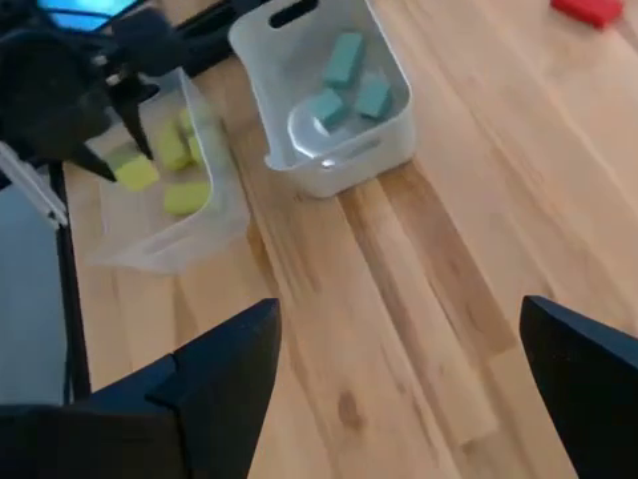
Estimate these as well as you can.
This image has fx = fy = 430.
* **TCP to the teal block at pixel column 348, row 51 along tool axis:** 41.1cm
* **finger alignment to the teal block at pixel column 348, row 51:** left: 2.9cm, up: 8.3cm
